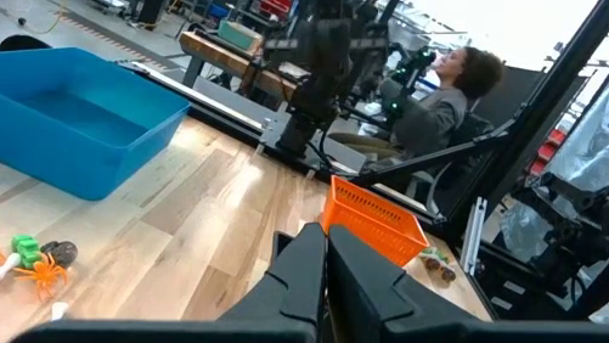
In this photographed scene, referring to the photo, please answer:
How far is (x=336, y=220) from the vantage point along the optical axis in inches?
21.54

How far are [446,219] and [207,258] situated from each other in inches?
22.06

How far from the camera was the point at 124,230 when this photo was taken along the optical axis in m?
0.366

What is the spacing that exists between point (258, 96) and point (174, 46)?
3.606 meters

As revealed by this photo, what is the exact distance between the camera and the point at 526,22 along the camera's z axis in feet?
12.223

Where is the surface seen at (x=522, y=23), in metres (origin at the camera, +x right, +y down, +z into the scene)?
(2.043, -1.389, 3.750)

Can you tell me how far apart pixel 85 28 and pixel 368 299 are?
4.716 metres

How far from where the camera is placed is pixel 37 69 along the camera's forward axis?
50.4 cm

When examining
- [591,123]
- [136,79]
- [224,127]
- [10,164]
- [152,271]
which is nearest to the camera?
[152,271]

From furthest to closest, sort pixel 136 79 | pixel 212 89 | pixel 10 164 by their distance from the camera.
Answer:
pixel 212 89
pixel 136 79
pixel 10 164

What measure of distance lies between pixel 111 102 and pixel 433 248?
58.7cm

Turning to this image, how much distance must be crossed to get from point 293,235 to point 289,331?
489mm

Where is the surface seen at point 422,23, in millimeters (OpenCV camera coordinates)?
(1197, -1505, 4052)

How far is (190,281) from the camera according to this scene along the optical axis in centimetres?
34.8

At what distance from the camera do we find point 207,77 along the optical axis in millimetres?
1815

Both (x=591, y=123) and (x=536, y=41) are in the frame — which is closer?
(x=591, y=123)

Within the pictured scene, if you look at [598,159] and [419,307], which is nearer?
[419,307]

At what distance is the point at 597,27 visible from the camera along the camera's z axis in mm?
647

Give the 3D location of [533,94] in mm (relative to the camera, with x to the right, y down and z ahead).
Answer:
(402, -136, 703)

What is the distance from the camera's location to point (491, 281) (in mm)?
816

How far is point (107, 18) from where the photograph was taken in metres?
4.639

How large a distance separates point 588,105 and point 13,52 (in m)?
3.356

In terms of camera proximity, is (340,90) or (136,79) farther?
(340,90)
